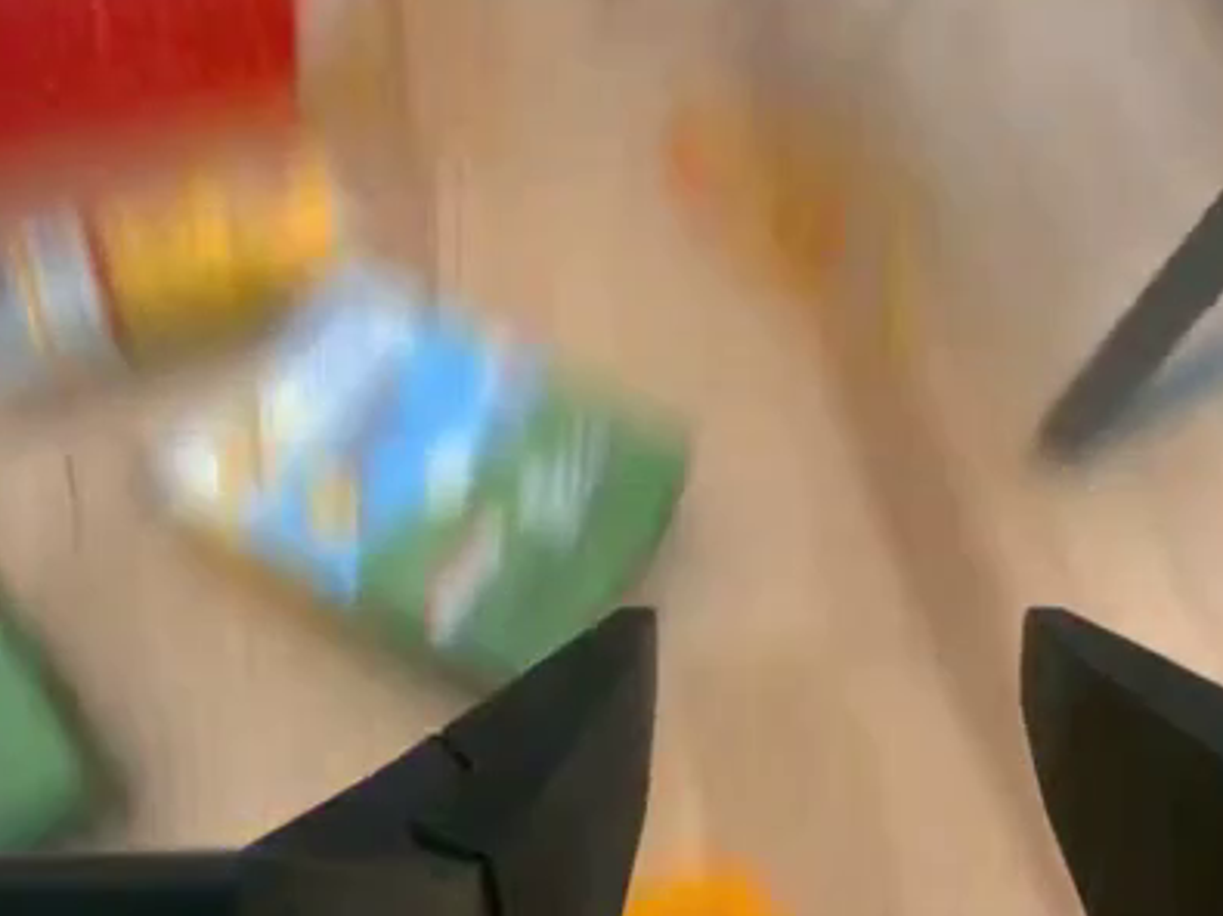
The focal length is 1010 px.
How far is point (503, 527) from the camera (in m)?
0.223
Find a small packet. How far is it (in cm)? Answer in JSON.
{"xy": [416, 471], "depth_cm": 22.5}
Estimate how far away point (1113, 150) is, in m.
0.379
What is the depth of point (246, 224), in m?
0.251
